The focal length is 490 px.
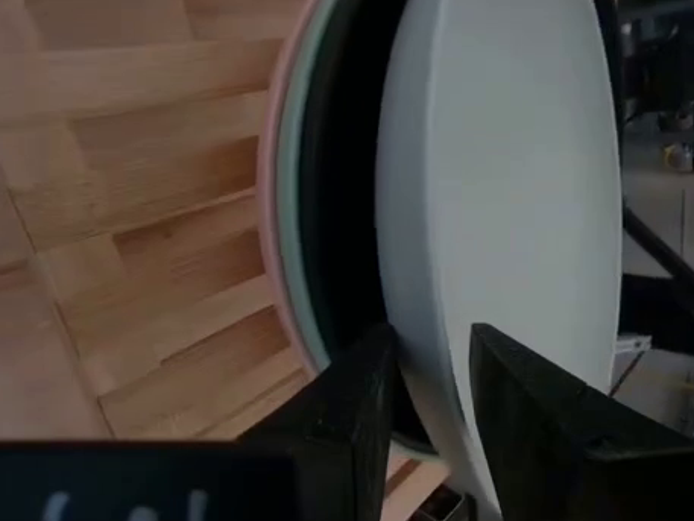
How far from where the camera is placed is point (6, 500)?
37mm

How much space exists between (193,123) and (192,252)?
36 millimetres

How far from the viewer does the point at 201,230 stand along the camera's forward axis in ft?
0.478

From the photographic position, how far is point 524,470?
7.2cm

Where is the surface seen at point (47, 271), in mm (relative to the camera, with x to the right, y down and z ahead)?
(-70, 3, 121)

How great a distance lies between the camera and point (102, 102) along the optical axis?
4.91 inches

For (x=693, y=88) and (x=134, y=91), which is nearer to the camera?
(x=134, y=91)

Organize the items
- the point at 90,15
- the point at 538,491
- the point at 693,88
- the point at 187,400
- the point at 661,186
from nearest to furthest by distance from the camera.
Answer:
the point at 538,491 < the point at 90,15 < the point at 187,400 < the point at 693,88 < the point at 661,186

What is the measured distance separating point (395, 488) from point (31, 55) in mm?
205

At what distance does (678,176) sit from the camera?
149.75 inches

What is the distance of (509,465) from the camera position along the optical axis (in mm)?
79

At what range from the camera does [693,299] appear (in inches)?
26.00

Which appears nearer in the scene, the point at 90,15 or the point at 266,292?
the point at 90,15

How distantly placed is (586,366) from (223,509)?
220 millimetres

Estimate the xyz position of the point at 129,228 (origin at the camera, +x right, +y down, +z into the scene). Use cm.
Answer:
(-5.6, -0.8, 13.2)

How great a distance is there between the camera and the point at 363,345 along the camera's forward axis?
91mm
